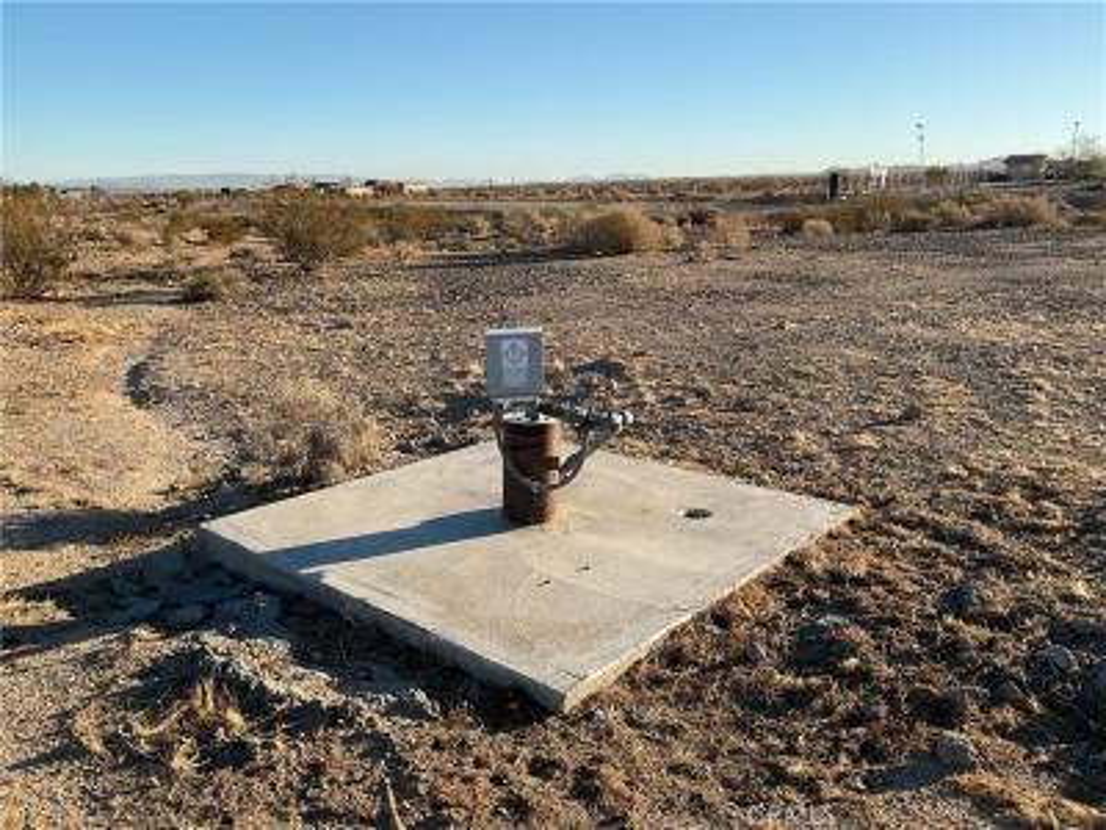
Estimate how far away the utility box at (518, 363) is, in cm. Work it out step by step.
Endpoints: (514, 327), (514, 400)
True size: about 28.5 cm
Size in the image = 400 - 327 = 73 px
Focal length: about 930 px
Distance = focal length * true size / size in the image = 930 * 28.5 / 73 = 363.1 cm
